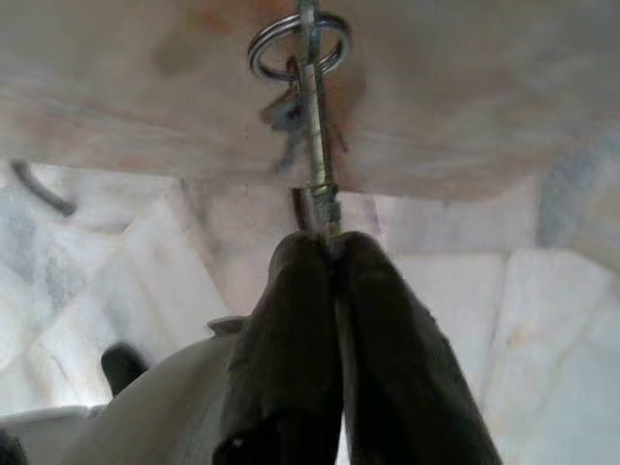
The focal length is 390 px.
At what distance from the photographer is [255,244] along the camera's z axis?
0.694 meters

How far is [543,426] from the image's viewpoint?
0.632 m

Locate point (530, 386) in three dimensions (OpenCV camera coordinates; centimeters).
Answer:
(36.1, 25.7, 63.1)

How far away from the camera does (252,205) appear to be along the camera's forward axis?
0.698 metres

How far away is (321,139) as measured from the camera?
0.087m

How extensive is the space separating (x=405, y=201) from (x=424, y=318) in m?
0.607

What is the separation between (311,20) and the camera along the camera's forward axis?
8.5 centimetres

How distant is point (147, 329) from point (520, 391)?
0.656m

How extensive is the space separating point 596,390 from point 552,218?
0.283 m

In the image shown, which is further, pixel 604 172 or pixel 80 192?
pixel 80 192

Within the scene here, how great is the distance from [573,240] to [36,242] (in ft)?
3.193

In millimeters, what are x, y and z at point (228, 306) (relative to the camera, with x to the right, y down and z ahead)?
(-145, 140, 699)

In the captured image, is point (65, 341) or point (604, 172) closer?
point (604, 172)

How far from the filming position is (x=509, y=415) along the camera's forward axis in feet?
2.091

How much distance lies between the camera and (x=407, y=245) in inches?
25.71

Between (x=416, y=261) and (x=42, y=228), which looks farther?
(x=42, y=228)

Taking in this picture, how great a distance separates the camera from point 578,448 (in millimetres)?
627

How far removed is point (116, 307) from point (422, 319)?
2.543ft

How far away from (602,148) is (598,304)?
25.1 cm

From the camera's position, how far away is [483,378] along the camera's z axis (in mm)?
640

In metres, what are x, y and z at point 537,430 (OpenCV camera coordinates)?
(0.374, 0.331, 0.634)
